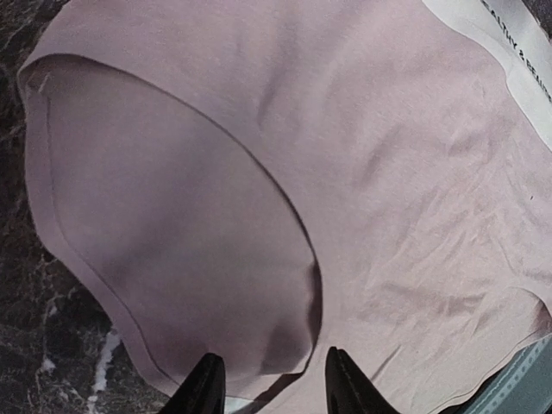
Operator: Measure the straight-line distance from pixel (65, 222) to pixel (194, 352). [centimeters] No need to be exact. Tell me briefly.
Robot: Close to 7 cm.
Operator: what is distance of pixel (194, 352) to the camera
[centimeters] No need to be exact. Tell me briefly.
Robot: 10 cm or so.
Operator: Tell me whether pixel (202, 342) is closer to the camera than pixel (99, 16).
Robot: No.
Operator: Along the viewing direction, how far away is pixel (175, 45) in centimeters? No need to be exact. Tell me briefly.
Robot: Approximately 8 cm.
